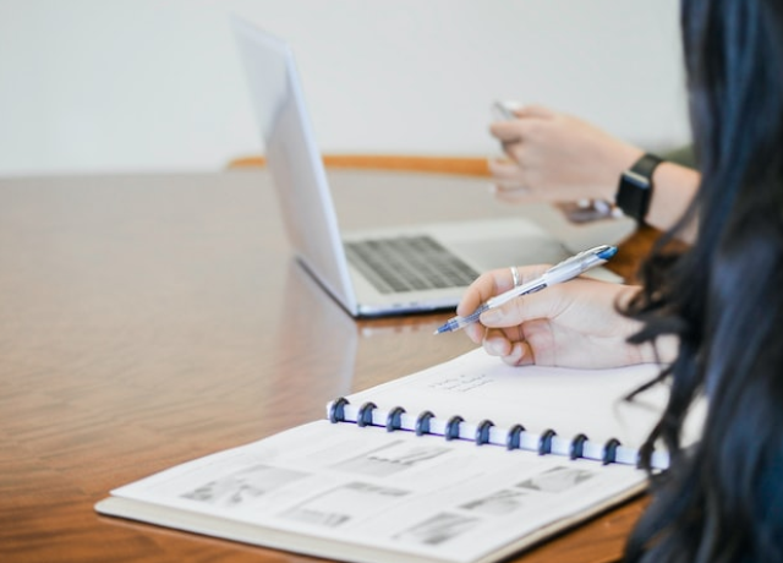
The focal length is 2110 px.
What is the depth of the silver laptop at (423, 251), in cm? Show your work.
Edge pixels: (232, 23), (561, 258)
Actual size ≈ 35.7 cm
Apparent size = sqrt((561 - 232)^2 + (258 - 23)^2) = 404 px
Depth = focal length * actual size / apparent size = 2110 * 35.7 / 404 = 186.5 cm
